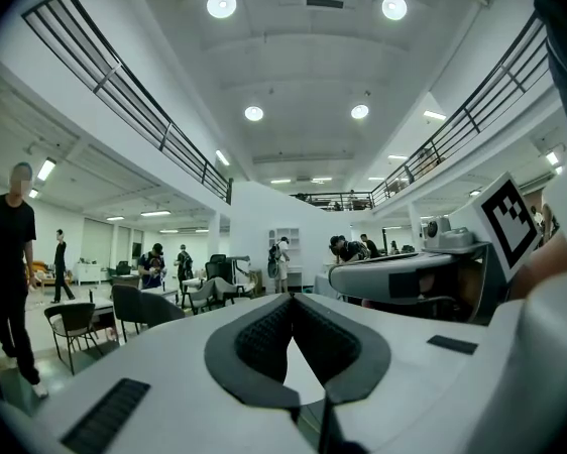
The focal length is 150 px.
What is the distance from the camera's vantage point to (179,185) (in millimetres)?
2734

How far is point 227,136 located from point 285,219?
3.719 metres

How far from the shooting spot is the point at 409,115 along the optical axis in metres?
3.808

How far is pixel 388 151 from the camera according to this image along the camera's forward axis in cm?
617.8

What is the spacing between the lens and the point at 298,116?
16.607 ft

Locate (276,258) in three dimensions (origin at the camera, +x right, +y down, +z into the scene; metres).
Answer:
(-0.182, 0.874, 4.164)

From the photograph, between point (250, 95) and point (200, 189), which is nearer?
point (200, 189)

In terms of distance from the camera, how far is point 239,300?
2.289 metres

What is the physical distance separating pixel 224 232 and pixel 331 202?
17.888 feet

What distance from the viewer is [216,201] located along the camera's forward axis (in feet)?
14.046

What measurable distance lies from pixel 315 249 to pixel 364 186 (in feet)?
24.449

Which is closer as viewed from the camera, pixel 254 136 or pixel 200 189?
pixel 200 189

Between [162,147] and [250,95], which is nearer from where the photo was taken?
[162,147]

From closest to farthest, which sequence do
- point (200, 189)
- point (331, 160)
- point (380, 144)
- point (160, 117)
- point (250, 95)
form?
point (160, 117)
point (200, 189)
point (250, 95)
point (380, 144)
point (331, 160)

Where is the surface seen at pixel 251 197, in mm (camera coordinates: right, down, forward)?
(-1133, -1053, 5320)

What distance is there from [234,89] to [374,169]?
8272 millimetres

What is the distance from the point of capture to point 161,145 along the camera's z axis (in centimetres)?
230.5

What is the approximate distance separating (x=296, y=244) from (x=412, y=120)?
6.527m

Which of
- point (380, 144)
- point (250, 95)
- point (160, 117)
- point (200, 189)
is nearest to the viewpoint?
point (160, 117)

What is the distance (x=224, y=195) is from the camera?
5.427m

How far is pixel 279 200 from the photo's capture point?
16.953 feet

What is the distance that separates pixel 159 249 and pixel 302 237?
3.813m

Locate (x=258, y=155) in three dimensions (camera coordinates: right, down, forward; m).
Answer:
(-1.326, -3.740, 7.549)
